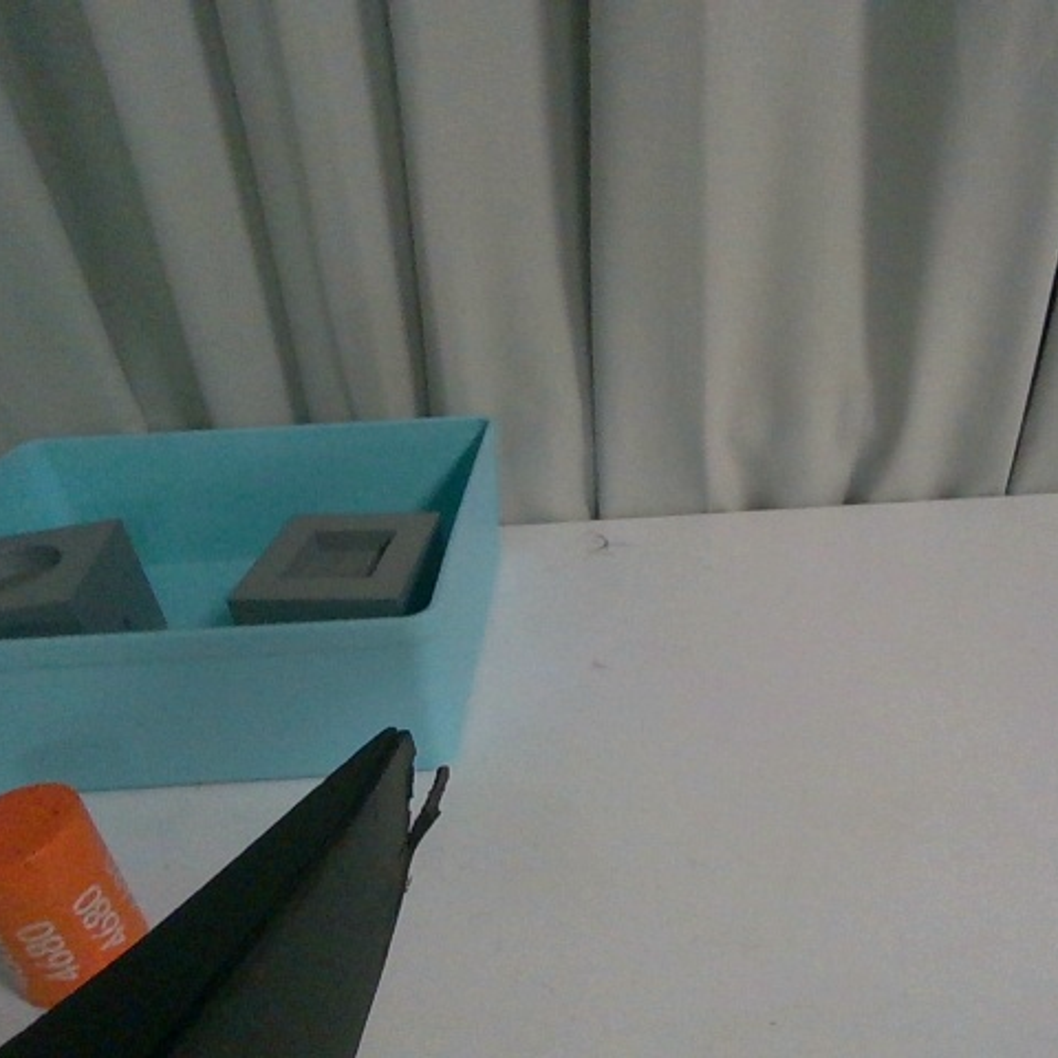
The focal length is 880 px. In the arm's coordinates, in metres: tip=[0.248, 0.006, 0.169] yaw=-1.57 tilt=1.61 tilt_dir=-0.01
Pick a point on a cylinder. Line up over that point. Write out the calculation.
Cylinder: at (42, 900)
Where the gripper would land: below the image
Gap right in the image ≈ -0.245 m
Gap up in the image ≈ 0.146 m
Image right, in the arm's axes = (cos(yaw), sin(yaw)) = (cos(-1.57), sin(-1.57)) = (0.001, -1.000)
Image up, in the arm's axes = (-sin(yaw), cos(yaw)) = (1.000, 0.001)
Move = gap right × image right + gap up × image up = -0.245 × (0.001, -1.000) + 0.146 × (1.000, 0.001) = (0.146, 0.245) m
Goal = tip + move = (0.248, 0.006) + (0.146, 0.245) = (0.394, 0.251) m
Distance to move = √(0.146² + 0.245²) = 0.285 m
Lined up before moving (within 0.02 m)? 0.285 ≥ 0.02, so no
